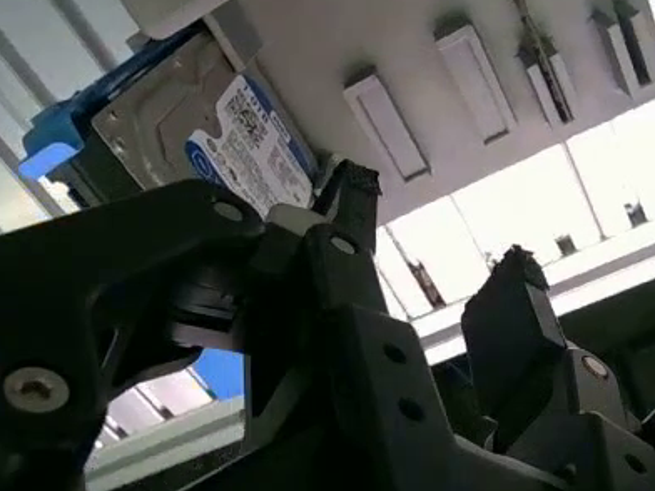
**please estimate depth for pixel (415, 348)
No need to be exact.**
4in.

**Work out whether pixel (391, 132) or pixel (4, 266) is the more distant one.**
Pixel (391, 132).

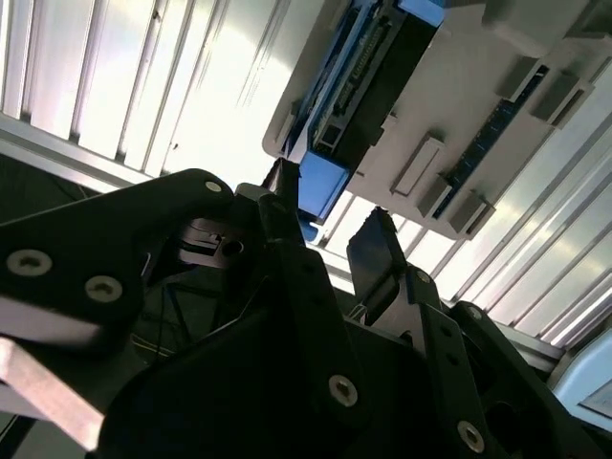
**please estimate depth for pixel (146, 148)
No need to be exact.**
13in.

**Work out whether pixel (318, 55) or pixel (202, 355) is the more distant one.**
Pixel (318, 55).

